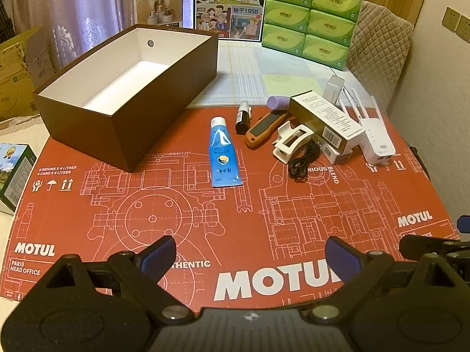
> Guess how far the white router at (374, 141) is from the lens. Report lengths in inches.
17.1 inches
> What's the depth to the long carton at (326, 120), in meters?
0.420 meters
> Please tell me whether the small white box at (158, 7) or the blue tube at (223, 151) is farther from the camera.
the small white box
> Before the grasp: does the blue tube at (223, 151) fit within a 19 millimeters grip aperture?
nope
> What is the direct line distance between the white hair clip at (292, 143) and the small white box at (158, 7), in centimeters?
52.1 centimeters
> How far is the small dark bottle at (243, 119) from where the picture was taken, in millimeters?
463 millimeters
